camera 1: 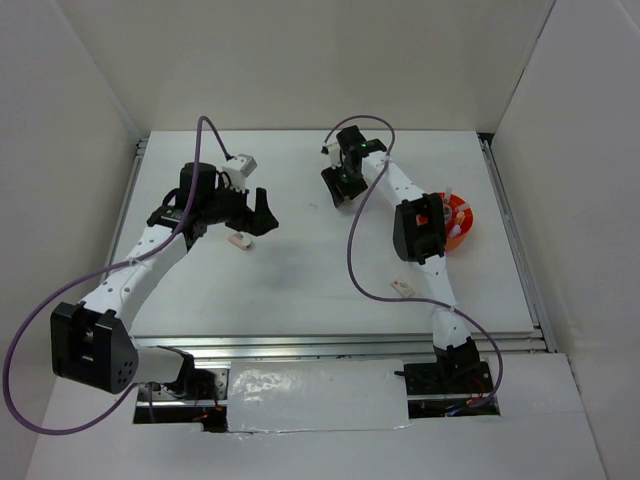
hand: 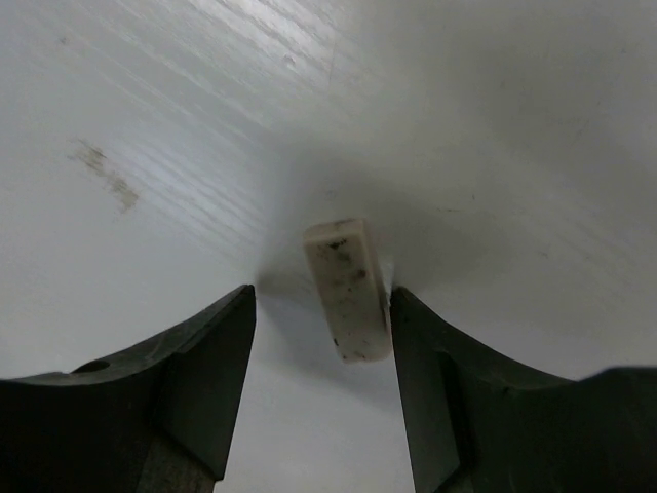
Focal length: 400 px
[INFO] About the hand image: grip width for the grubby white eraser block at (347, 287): 24 mm.
